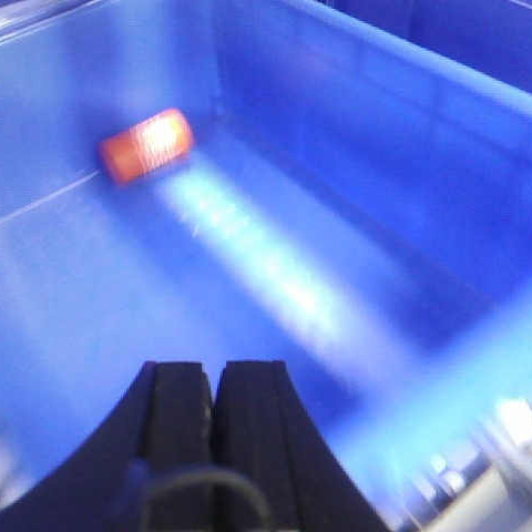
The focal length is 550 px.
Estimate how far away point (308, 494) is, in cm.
7.2
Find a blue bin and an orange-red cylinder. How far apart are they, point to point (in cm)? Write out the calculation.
Blue bin: at (327, 167), depth ≈ 49.1 cm
Orange-red cylinder: at (144, 143), depth ≈ 53.2 cm
Difference across the image ≈ 16.9 cm
Depth difference = 53.2 - 49.1 = 4.1 cm
Total distance = √(difference across the image² + depth difference²) = √(16.9² + 4.1²) = 17.4 cm
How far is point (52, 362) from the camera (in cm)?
43.1
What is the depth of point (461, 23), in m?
0.47
